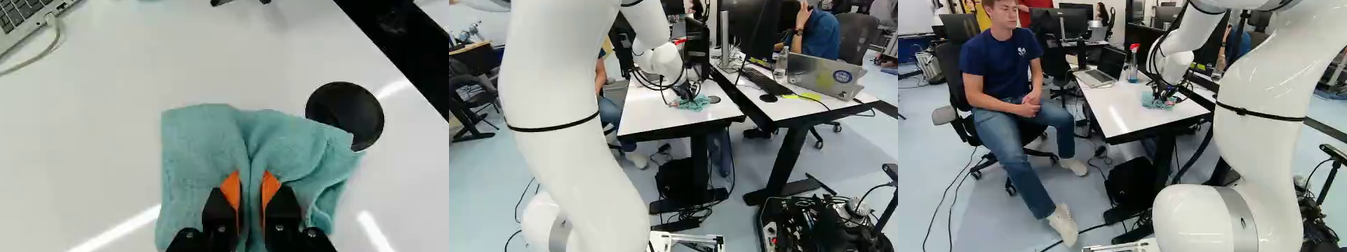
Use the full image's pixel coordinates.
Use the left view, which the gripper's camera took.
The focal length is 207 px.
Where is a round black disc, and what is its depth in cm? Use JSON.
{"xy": [346, 113], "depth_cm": 24.0}
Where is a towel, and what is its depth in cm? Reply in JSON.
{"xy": [195, 157], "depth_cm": 20.4}
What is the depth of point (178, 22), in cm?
29.6
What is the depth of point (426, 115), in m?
0.23
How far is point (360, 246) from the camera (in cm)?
19.6
